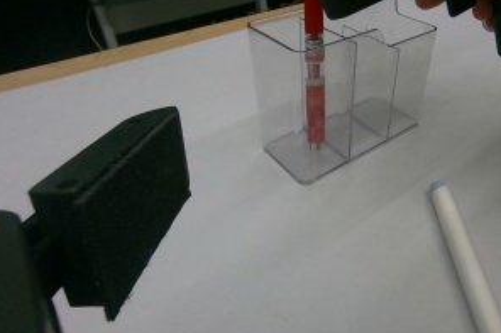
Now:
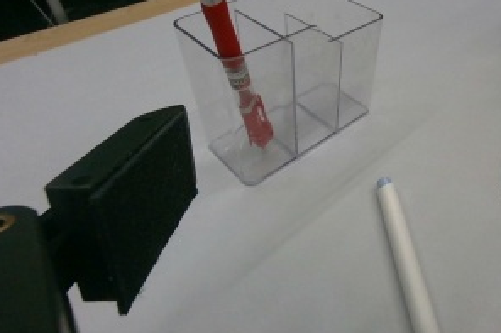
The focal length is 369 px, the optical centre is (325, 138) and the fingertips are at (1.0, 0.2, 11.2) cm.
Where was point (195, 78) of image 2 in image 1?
[261, 79]
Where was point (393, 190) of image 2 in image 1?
[448, 192]
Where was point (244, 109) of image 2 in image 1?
[311, 104]
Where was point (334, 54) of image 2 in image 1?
[391, 61]
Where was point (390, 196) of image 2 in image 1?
[444, 199]
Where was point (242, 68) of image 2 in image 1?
[317, 60]
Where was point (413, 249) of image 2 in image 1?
[472, 247]
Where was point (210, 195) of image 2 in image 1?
[264, 192]
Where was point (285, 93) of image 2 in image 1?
[342, 101]
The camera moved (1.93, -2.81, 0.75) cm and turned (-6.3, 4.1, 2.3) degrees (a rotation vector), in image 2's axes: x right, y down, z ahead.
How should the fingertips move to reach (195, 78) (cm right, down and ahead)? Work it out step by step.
Match in image 1: (261, 79)
Lens distortion: small
Without the rotation = (261, 79) rotated by (6.3, -4.1, -2.3) degrees = (228, 38)
Disparity in y = 38 − 78 = -40 px
Pixels from centre = 38 − 138 = -100 px
Depth = (focal length × move down − pixels from centre × move ahead) ÷ disparity = (369 × (-2.81) − (-100) × 0.75) ÷ (-40) = (-1036.89 − (-75)) ÷ (-40) = -961.89 ÷ (-40) = 24.0 cm
Right of the camera = (x − centre x) × depth ÷ focal length = (195 − 325) × 24.0 ÷ 369 = -8.5 cm
Down from the camera = (y − centre y) × depth ÷ focal length = (78 − 138) × 24.0 ÷ 369 = -3.9 cm
Offset = (right, down, depth) − fingertips = (-8.5, -3.9, 24.0) − (1.0, 0.2, 11.2) = (-9.5, -4.1, 12.8) cm
If I closed now, would that point be between the fingertips? no
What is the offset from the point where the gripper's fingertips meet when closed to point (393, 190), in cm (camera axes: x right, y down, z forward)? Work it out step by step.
Match in image 1: (448, 192)
Lens distortion: small
Without the rotation = (448, 192) rotated by (6.3, -4.1, -2.3) degrees = (419, 146)
Disparity in y = 146 − 190 = -44 px
Pixels from centre = 146 − 138 = 8 px
Depth = (focal length × move down − pixels from centre × move ahead) ÷ disparity = (369 × (-2.81) − 8 × 0.75) ÷ (-44) = (-1036.89 − 6) ÷ (-44) = -1042.89 ÷ (-44) = 23.7 cm
Right of the camera = (x − centre x) × depth ÷ focal length = (393 − 325) × 23.7 ÷ 369 = 4.4 cm
Down from the camera = (y − centre y) × depth ÷ focal length = (190 − 138) × 23.7 ÷ 369 = 3.3 cm
Offset = (right, down, depth) − fingertips = (4.4, 3.3, 23.7) − (1.0, 0.2, 11.2) = (3.4, 3.1, 12.5) cm
If I closed now, would that point be between the fingertips? no
